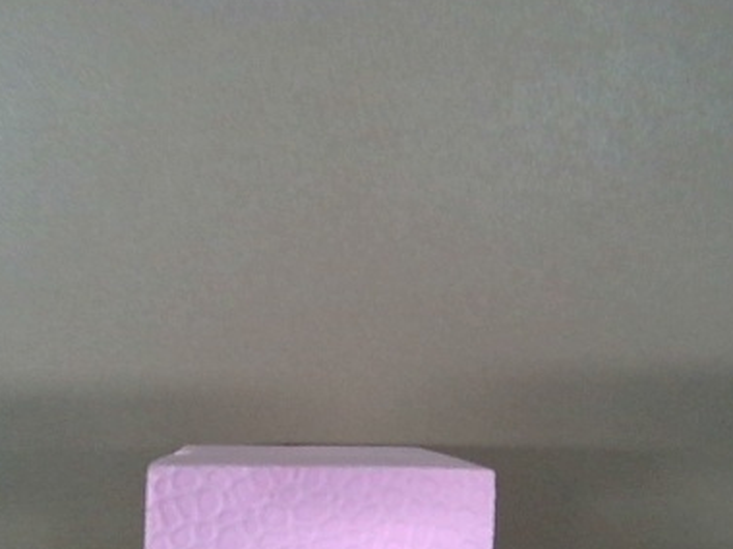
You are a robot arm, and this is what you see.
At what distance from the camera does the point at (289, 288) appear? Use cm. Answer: 20.1 cm.
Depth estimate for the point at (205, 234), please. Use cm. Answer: 20.0 cm.
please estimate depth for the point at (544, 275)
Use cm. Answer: 20.4 cm.
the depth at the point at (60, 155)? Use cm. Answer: 19.9 cm.
